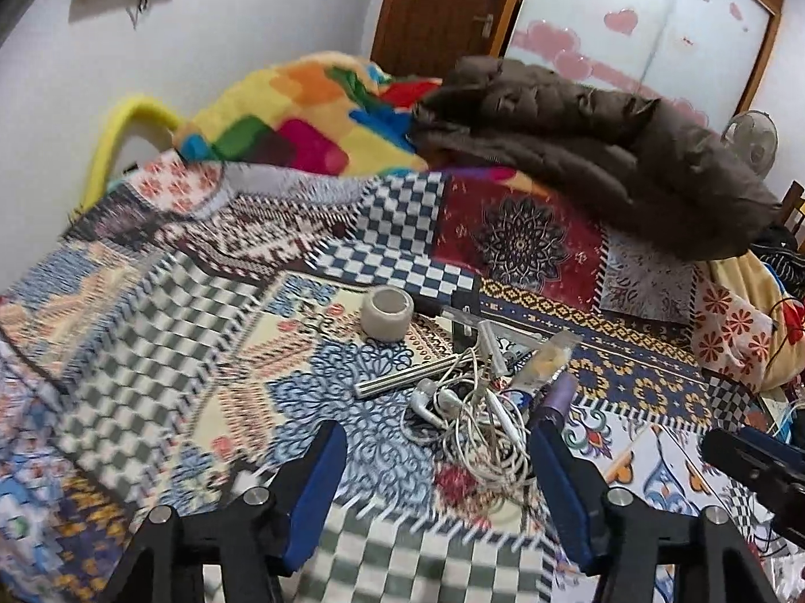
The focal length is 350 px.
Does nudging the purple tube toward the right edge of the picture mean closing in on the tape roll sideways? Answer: no
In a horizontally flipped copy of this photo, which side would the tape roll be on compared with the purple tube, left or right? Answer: right
